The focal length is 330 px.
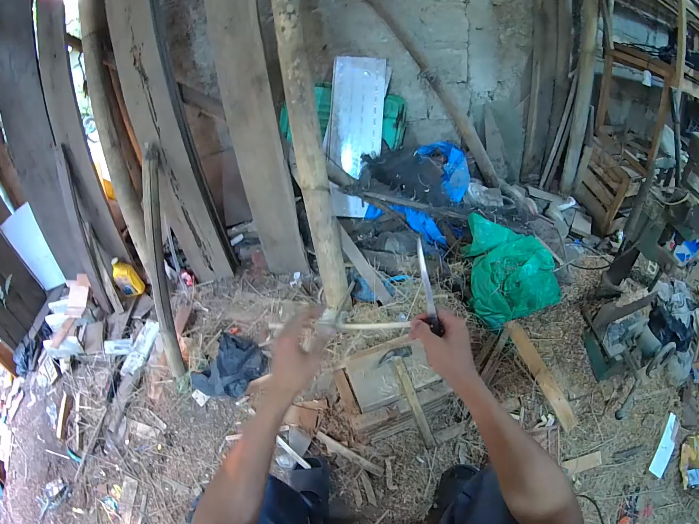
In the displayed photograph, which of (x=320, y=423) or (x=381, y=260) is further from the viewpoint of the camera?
(x=381, y=260)

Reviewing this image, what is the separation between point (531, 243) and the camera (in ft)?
3.135

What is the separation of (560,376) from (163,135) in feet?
4.885

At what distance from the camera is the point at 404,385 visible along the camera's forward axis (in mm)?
674

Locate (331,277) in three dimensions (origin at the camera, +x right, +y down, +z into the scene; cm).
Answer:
(-5.6, 4.7, 101.4)

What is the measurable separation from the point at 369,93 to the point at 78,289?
1509mm

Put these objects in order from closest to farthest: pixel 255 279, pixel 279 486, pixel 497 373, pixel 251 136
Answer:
pixel 279 486, pixel 497 373, pixel 251 136, pixel 255 279

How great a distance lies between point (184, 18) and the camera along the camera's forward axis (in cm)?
93.7

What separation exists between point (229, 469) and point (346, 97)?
50.21 inches

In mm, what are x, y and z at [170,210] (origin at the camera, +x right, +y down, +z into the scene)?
(-717, -205, 1152)

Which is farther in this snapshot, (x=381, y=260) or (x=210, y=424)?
(x=381, y=260)

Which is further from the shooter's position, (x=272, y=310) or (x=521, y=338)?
(x=272, y=310)

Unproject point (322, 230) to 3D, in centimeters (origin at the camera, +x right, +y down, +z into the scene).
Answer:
(-7.8, -9.1, 95.4)

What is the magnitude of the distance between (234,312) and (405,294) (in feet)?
2.046

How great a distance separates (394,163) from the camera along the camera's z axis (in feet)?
3.773

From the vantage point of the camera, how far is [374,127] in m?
1.227

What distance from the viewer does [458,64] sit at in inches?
46.87

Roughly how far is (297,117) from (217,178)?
2.641ft

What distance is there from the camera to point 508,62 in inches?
46.54

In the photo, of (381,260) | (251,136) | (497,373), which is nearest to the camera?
(497,373)

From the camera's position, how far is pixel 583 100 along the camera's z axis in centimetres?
105.2

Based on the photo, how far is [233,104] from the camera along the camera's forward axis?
89.4cm

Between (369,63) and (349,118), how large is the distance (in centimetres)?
25.4
